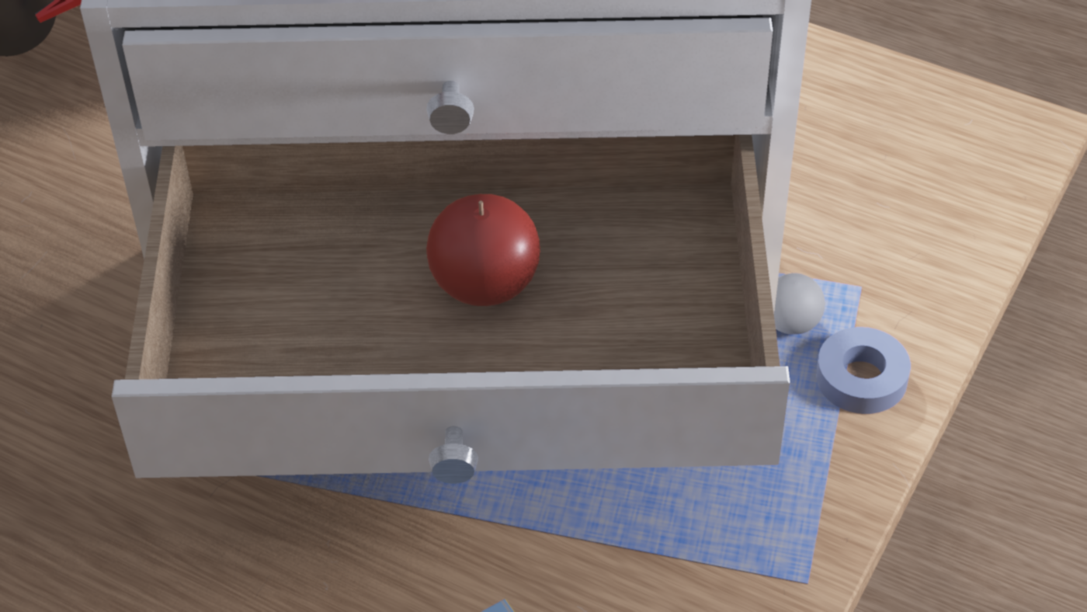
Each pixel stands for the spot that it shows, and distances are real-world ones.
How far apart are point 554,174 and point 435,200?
0.080m

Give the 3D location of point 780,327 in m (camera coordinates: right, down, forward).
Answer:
(0.178, 0.016, 1.443)

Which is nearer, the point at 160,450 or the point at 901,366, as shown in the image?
the point at 160,450

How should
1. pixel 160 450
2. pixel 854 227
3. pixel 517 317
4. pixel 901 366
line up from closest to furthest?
pixel 160 450
pixel 517 317
pixel 901 366
pixel 854 227

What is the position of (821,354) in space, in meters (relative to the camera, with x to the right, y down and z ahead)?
(0.206, 0.036, 1.426)

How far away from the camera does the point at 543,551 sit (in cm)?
133.9

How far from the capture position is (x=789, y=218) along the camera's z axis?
1543mm

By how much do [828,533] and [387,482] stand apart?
12.38 inches

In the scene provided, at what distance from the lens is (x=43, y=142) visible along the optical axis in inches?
63.44

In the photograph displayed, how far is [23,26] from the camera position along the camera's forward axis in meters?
1.583

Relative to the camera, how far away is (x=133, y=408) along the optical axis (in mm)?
1075

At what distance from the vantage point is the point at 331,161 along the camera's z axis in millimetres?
1252

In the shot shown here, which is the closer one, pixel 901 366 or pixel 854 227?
pixel 901 366

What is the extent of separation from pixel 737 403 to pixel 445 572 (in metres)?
0.331

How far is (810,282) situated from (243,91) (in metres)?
0.493

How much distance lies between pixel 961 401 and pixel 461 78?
5.023 ft

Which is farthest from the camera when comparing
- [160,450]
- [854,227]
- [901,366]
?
[854,227]

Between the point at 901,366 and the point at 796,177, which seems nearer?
the point at 901,366

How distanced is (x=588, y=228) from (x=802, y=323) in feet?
0.839

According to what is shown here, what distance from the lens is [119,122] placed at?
1.175 m

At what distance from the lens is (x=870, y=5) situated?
3.038 m

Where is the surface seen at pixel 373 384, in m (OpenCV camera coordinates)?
(-0.094, 0.043, 1.070)

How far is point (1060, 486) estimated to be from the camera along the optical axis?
2432mm
